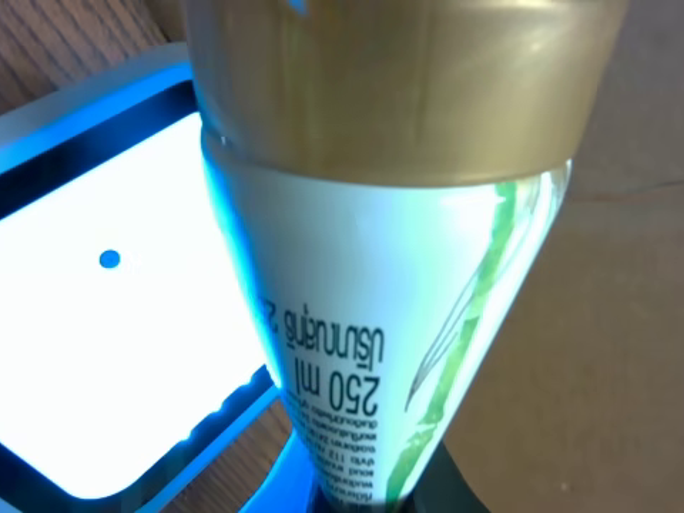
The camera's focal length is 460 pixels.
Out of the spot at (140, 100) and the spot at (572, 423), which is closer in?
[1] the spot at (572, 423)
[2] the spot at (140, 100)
2

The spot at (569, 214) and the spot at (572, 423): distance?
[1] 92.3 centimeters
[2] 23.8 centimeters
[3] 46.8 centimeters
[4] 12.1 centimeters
4

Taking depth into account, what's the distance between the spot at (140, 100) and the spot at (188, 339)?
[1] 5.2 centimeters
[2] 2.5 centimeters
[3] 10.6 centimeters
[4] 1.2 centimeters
1

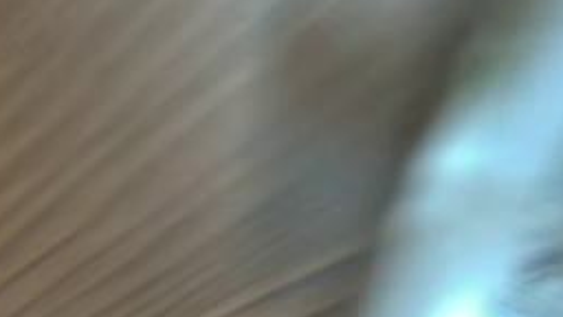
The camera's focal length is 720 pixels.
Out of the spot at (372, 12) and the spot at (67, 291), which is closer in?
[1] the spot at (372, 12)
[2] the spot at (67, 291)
1

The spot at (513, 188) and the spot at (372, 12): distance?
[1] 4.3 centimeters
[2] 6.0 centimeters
2

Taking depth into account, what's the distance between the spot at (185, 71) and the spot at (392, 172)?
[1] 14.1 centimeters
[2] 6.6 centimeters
2

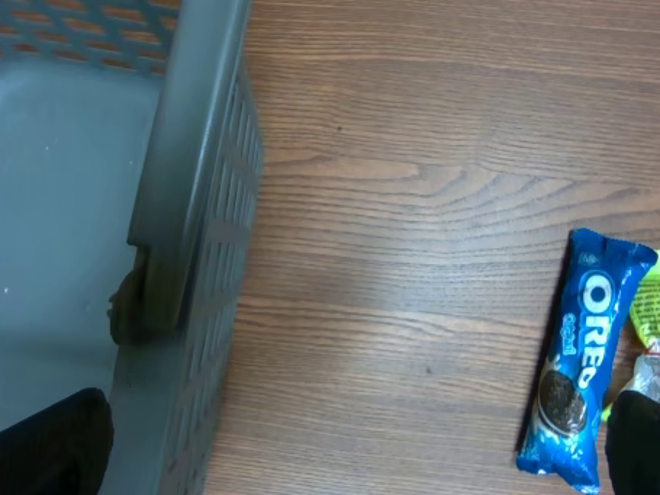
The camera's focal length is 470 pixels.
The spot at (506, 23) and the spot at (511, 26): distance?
0.4 centimeters

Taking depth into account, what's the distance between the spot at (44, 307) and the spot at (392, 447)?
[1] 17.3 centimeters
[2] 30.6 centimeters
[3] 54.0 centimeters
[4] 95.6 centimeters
2

